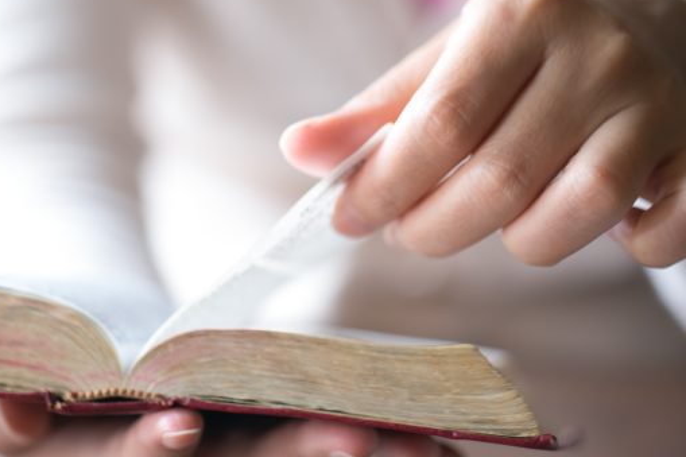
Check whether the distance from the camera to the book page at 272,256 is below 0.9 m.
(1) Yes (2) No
1
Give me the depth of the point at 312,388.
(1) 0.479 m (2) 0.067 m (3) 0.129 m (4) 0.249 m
1
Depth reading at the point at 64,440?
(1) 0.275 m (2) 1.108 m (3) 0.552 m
3
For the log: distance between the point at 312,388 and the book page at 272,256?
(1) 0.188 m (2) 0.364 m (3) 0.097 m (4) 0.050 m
4
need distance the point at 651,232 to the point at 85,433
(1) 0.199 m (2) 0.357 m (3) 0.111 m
1
